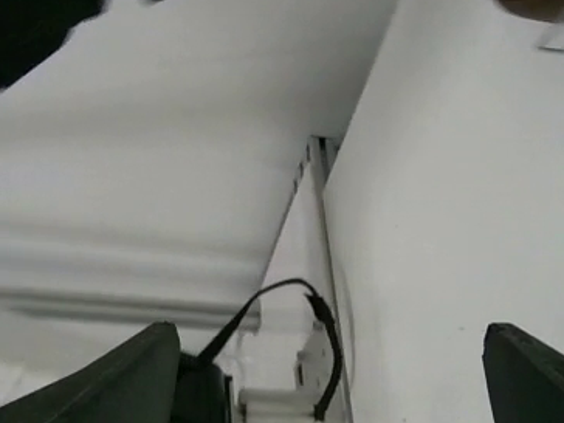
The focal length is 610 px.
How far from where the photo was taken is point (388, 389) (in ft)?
1.419

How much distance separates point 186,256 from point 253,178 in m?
0.188

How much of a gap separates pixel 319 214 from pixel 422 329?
273 millimetres

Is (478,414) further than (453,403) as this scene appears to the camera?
No

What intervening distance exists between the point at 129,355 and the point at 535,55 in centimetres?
27.3

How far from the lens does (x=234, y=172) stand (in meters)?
0.805

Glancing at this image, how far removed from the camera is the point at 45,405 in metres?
0.093

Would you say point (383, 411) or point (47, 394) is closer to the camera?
point (47, 394)

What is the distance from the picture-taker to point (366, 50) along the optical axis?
0.674 metres

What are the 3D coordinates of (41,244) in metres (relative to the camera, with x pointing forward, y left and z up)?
(0.889, 0.336, -0.047)

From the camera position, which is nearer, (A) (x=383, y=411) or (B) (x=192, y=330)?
(A) (x=383, y=411)

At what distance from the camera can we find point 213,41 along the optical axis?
0.662 m

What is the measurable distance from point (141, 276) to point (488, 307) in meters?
0.719

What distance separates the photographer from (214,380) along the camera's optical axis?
19.82 inches

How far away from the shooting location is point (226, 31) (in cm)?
65.5

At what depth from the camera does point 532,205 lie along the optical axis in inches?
11.55

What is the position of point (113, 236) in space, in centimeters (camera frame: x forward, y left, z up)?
(88.5, 23.5, -3.6)

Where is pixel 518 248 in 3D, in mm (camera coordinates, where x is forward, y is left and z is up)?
(300, -120, -19)

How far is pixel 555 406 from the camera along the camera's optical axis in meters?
0.093

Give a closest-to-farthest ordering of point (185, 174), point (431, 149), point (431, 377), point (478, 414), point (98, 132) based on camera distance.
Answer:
point (478, 414) < point (431, 377) < point (431, 149) < point (98, 132) < point (185, 174)

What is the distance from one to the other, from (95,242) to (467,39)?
65.2 cm

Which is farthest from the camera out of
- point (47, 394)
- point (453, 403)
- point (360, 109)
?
point (360, 109)

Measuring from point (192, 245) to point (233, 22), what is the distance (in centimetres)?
36.8
